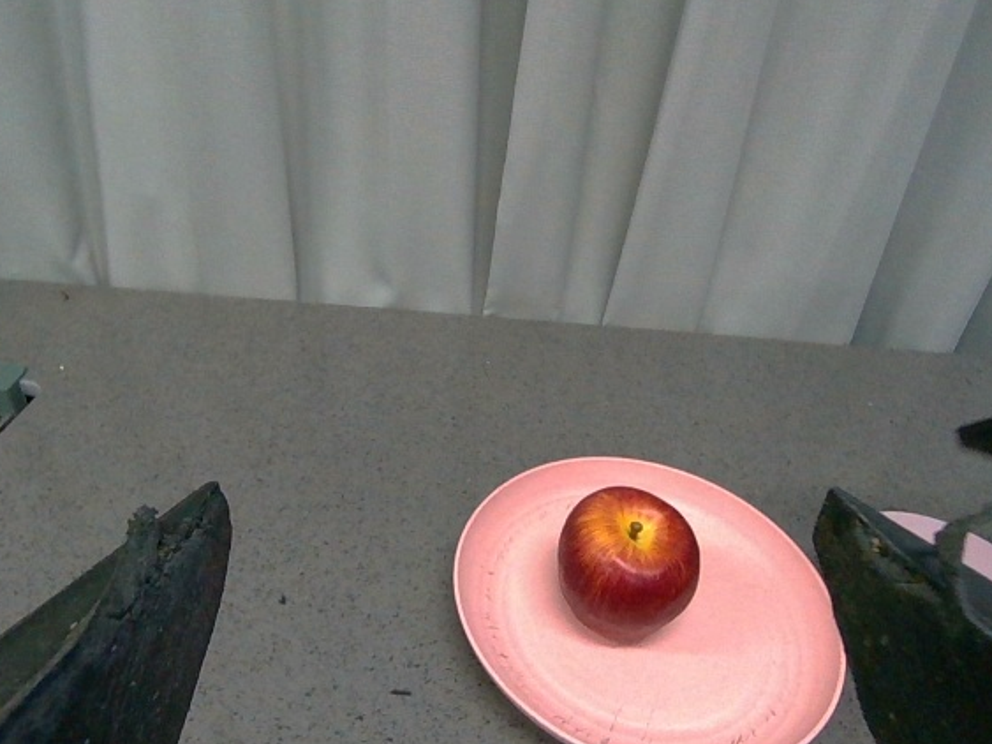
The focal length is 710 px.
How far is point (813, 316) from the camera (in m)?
0.734
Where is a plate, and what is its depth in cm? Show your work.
Position in the image: (665, 697)
Opposite edges: (458, 542), (839, 695)
Apparent span = √((839 - 458)² + (695 - 542)²) = 411 px
Actual span ≈ 22.4 cm
Depth = focal length × actual span / apparent span = 710 × 22.4 / 411 = 38.7 cm
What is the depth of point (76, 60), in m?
0.654
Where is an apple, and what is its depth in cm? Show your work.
Position in the image: (629, 561)
Opposite edges: (583, 500), (668, 621)
Apparent span = √((668 - 583)² + (621 - 500)²) = 148 px
Actual span ≈ 7.9 cm
Depth = focal length × actual span / apparent span = 710 × 7.9 / 148 = 37.9 cm
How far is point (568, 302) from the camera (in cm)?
75.0
